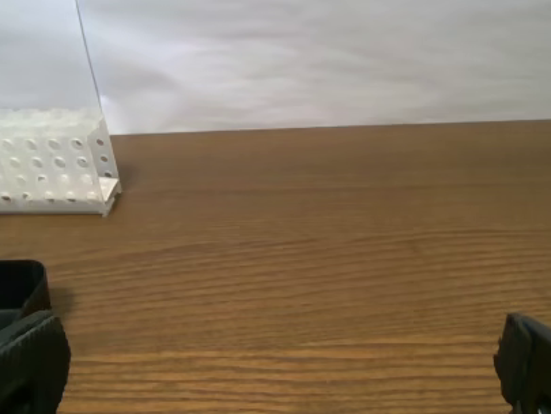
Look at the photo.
20 inches: is the spot at (76, 322) farther than that from the camera? Answer: No
Compute the depth of the spot at (441, 168) in camera coordinates. Round it. Reply in plain English. Answer: 20 inches, roughly.
Please tell me the depth of the spot at (305, 7) as seen from the camera. Round it. Reply in plain English. Answer: Approximately 21 inches.
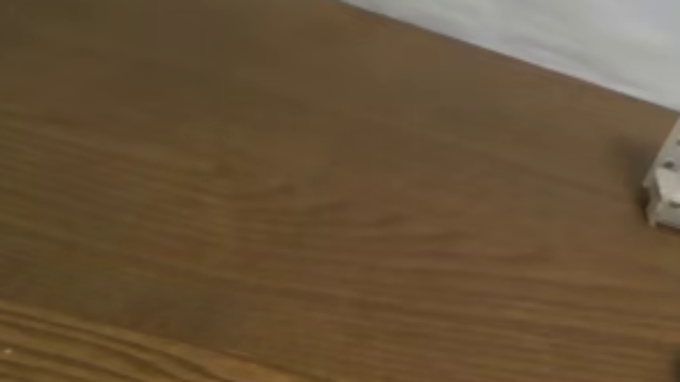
13 inches: is the spot at (658, 234) farther than that from the camera? Answer: Yes
Compute the depth of the spot at (145, 252) in camera coordinates. Round it. Reply in plain English. Answer: 14 inches, roughly.
Please tell me the depth of the spot at (390, 335) as seen from the camera. Round it. Reply in plain English. Answer: Approximately 13 inches.
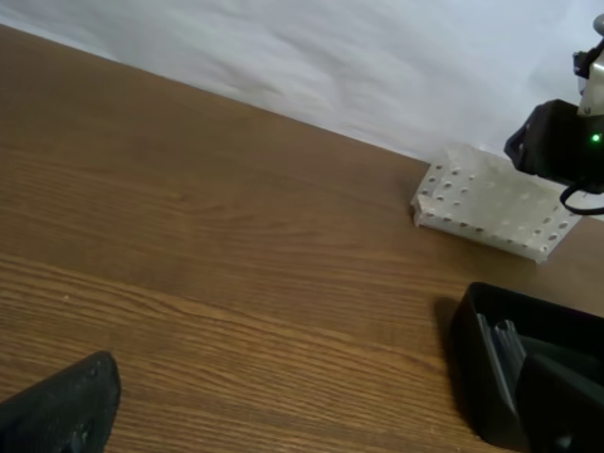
8 inches: is the spot at (315, 361) farther than that from the camera? Answer: Yes
Compute the depth of the spot at (213, 103) in camera coordinates. Round it. Reply in plain English. Answer: 22 inches, roughly.
Please tell me the depth of the spot at (331, 44) as seen from the camera. Round it. Reply in plain English. Answer: Approximately 22 inches.
